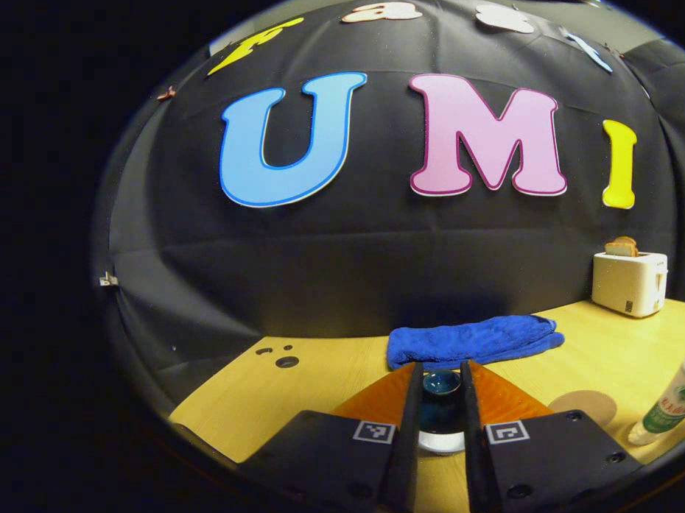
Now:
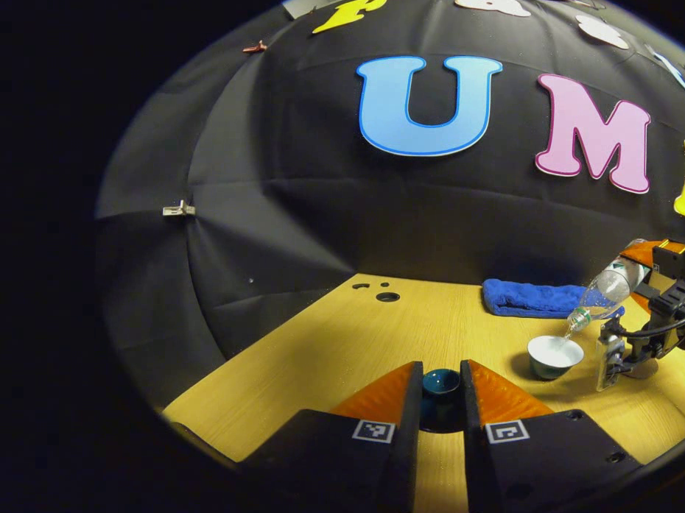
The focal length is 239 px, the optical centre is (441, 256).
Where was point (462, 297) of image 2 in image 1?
[364, 355]
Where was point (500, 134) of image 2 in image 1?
[366, 159]
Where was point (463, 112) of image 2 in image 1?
[319, 142]
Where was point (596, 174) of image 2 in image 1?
[495, 184]
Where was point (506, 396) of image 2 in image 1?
on the gripper
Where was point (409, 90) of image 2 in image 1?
[266, 127]
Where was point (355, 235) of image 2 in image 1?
[244, 299]
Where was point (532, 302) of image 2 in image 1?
[443, 351]
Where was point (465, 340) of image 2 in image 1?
hidden
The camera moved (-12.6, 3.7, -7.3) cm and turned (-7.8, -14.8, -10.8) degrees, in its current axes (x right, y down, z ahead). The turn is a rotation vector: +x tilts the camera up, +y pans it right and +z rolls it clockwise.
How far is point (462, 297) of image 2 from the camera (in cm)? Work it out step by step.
Same point in image 1: (364, 355)
Lens distortion: too large to triangulate
Depth: about 57.4 cm
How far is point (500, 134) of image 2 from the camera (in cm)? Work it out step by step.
Same point in image 1: (366, 159)
Lens distortion: too large to triangulate
Depth: about 44.5 cm
